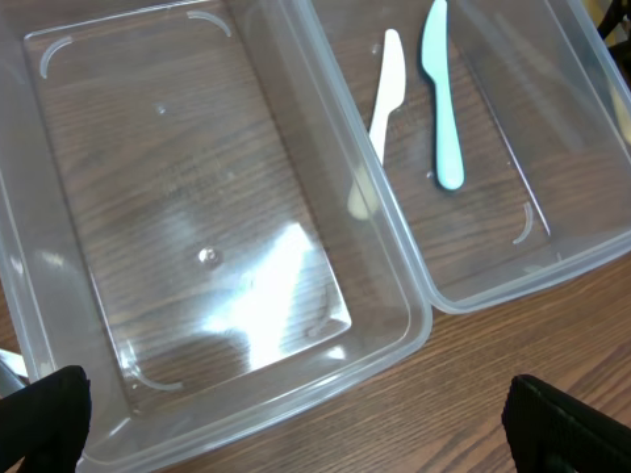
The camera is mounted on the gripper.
1. to reach the light blue knife do the jaws go right? Yes or no?
yes
2. Along the line the hand is pointing, how far ahead of the fingertips does the light blue knife lie? Measure in mm. Digits only.
331
